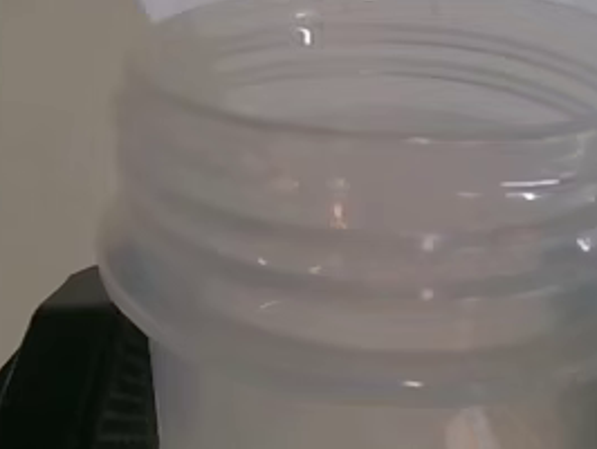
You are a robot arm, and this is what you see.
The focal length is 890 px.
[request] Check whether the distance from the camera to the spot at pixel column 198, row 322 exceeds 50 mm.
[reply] Yep
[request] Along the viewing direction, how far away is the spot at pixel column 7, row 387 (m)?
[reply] The camera is 0.067 m from the spot at pixel column 7, row 387.
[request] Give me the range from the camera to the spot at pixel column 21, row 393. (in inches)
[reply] Roughly 2.6 in from the viewpoint.
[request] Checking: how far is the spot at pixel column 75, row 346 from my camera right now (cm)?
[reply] 6.8 cm or so.
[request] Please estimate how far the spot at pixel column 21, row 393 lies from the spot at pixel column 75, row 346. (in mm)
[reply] Just about 5 mm.
